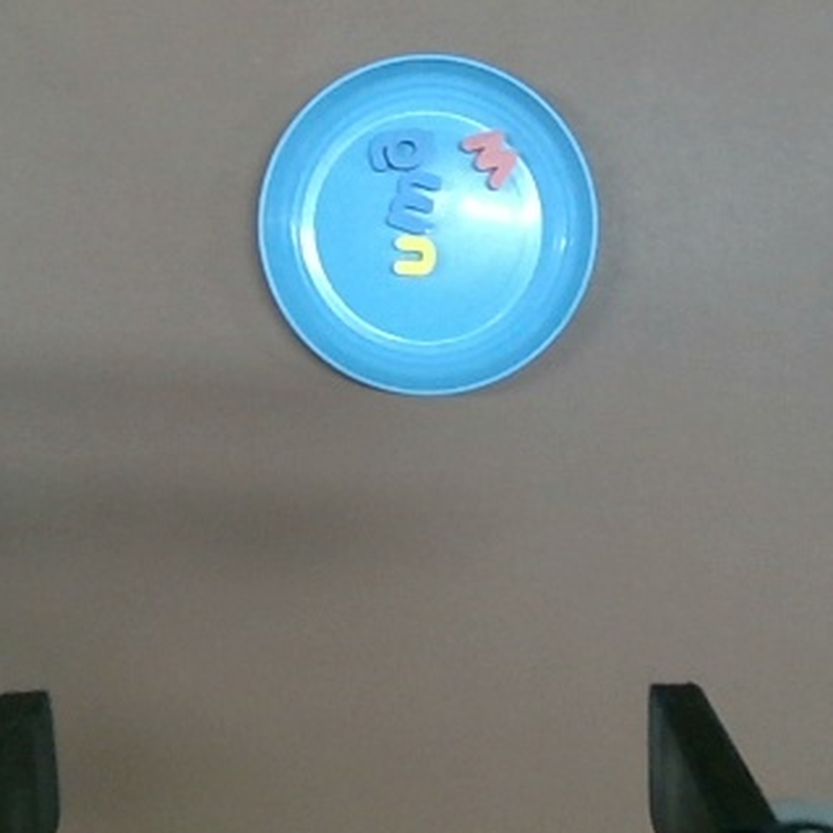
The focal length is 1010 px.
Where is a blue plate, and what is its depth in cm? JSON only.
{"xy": [429, 223], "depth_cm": 60.6}
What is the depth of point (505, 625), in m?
0.624
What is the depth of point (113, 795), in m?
0.636
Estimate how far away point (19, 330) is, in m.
0.622
